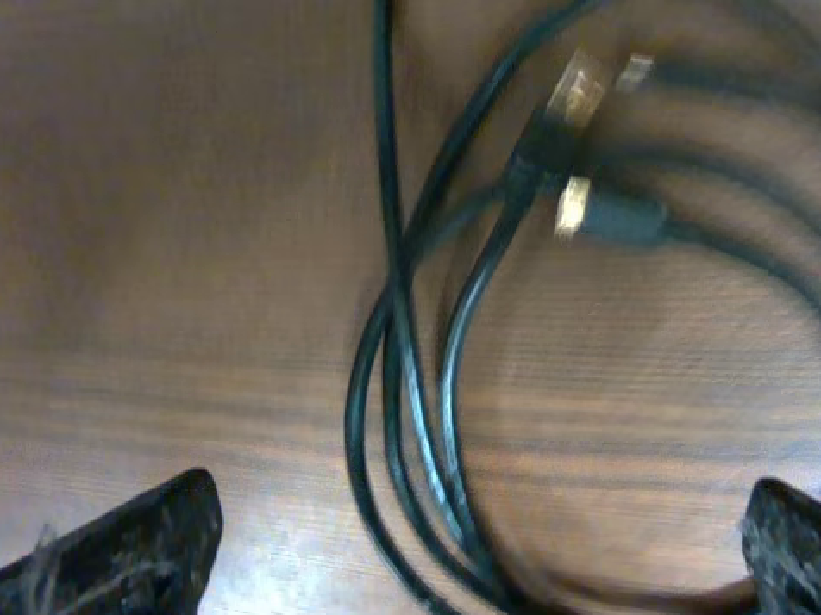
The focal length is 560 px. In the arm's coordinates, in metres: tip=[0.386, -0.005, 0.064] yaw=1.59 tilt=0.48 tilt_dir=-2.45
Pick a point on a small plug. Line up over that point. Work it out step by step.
Small plug: at (604, 214)
Spot straight below the gripper: (564, 414)
Offset right in the image ≈ 0.011 m
Offset up in the image ≈ 0.058 m
Image right, in the arm's axes = (cos(yaw), sin(yaw)) = (cos(1.59), sin(1.59)) = (-0.019, 1.000)
Image up, in the arm's axes = (-sin(yaw), cos(yaw)) = (-1.000, -0.019)
Move = offset right × image right + offset up × image up = 0.011 × (-0.019, 1.000) + 0.058 × (-1.000, -0.019) = (-0.058, 0.010) m
New position = tip + move = (0.386, -0.005) + (-0.058, 0.010) = (0.328, 0.005) m
Distance to move = √((-0.058)² + 0.010²) = 0.059 m
Already lined up (within 0.02 m)? 0.059 ≥ 0.02, so no
